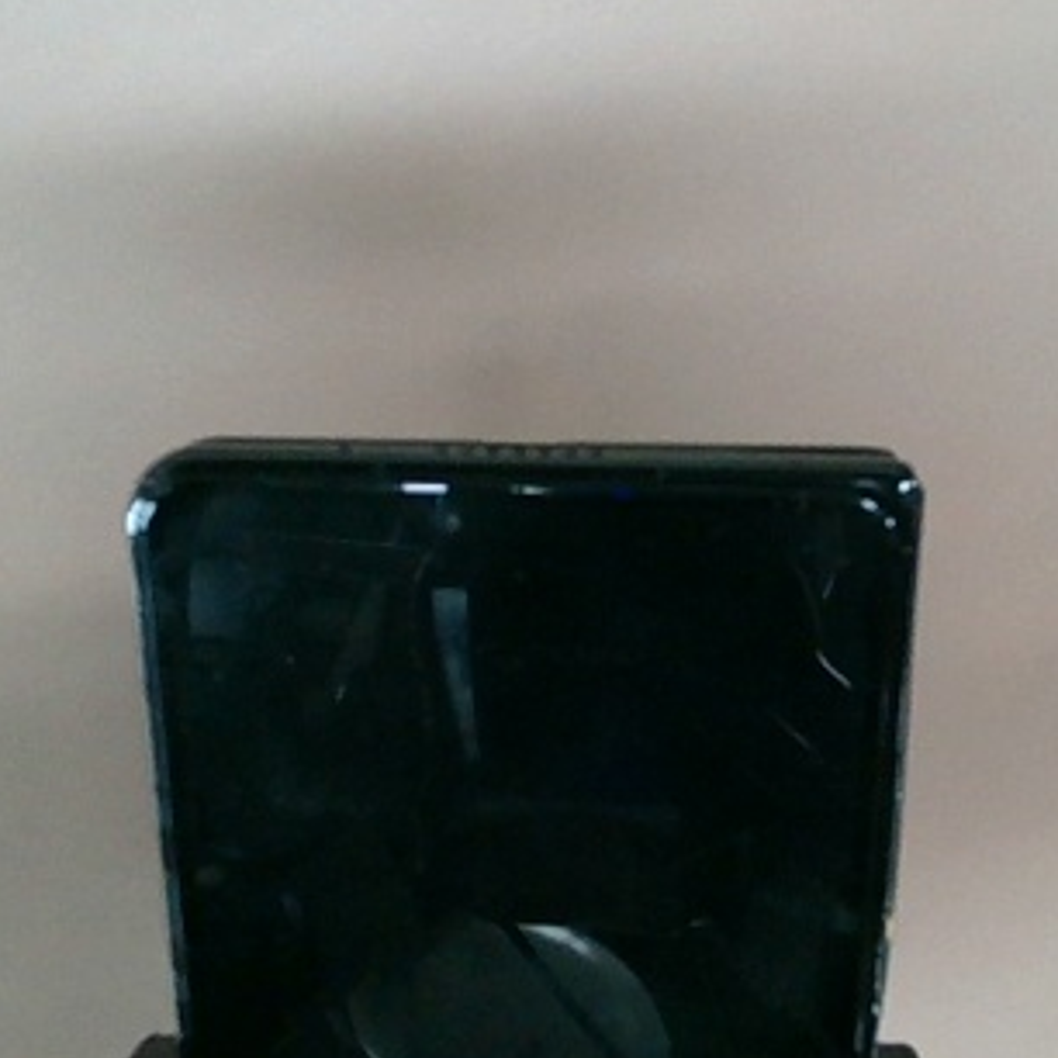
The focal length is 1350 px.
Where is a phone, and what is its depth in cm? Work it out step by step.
Location: (527, 727)
Endpoints: (174, 919), (883, 919)
Span in the image = 883 − 174 = 709 px
Actual span ≈ 6.9 cm
Depth = focal length × actual span / span in the image = 1350 × 6.9 / 709 = 13.1 cm
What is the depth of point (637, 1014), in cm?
13.0
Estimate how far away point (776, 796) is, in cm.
12.3
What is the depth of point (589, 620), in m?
0.12
